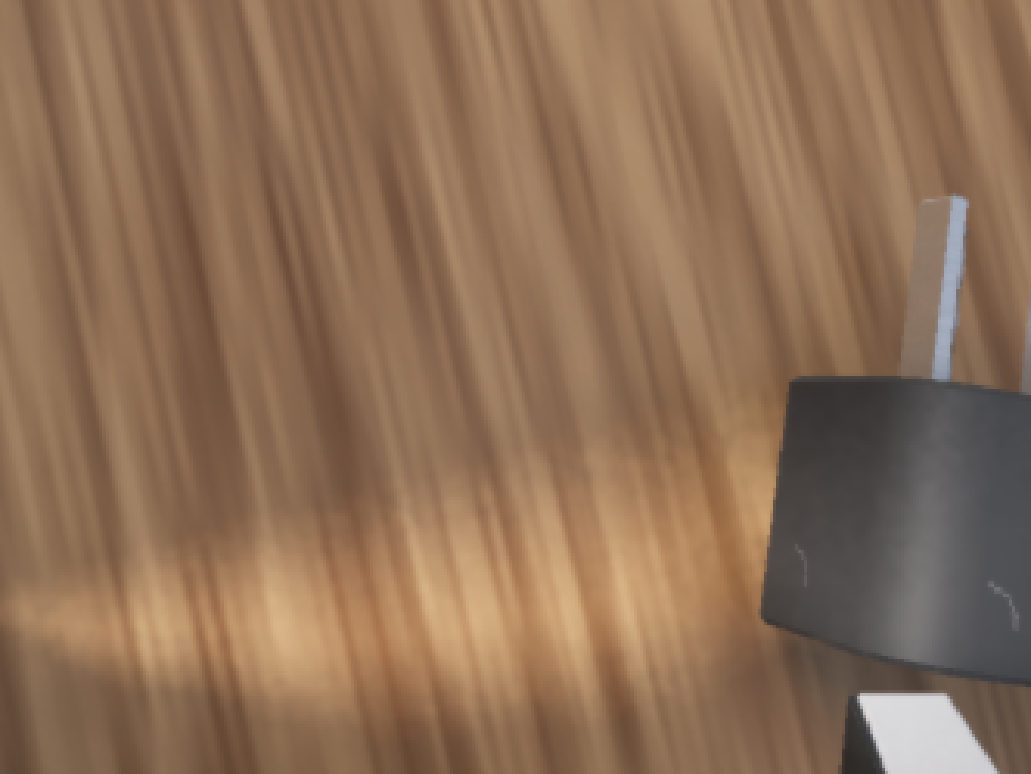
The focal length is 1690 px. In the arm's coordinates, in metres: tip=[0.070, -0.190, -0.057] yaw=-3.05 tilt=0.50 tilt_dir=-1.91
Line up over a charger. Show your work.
Charger: pixel (961, 492)
Where the gripper would land: (279, 694)
Error right in the image: about 0.053 m
Error up in the image: about 0.020 m
Image right, in the arm's axes = (cos(yaw), sin(yaw)) = (cos(-3.05), sin(-3.05)) = (-0.996, -0.091)
Image up, in the arm's axes = (-sin(yaw), cos(yaw)) = (0.091, -0.996)
Move = error right * image right + error up * image up = 0.053 * (-0.996, -0.091) + 0.020 * (0.091, -0.996) = (-0.051, -0.025) m
Goal = tip + move = (0.070, -0.190) + (-0.051, -0.025) = (0.019, -0.215) m
Length of the move = sqrt((-0.051)^2 + (-0.025)^2) = 0.057 m
Lined up before moving (within 0.02 m)? 0.057 >= 0.02, so no
